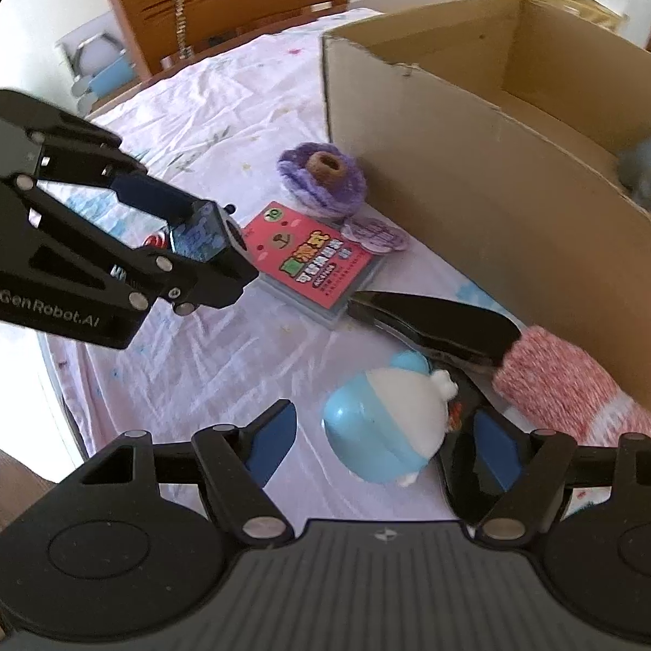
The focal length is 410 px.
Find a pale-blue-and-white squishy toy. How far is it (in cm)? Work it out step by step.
Location: (385, 420)
Opposite edges: (344, 385), (438, 447)
Apparent size = sqrt((438 - 344)^2 + (447 - 385)^2) = 113 px
Actual size: about 4.0 cm
Depth = focal length * actual size / apparent size = 410 * 4.0 / 113 = 14.5 cm
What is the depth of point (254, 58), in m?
0.359
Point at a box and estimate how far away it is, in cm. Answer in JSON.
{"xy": [491, 113], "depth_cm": 13.2}
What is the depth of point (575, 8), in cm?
36.3
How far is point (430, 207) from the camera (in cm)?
20.3
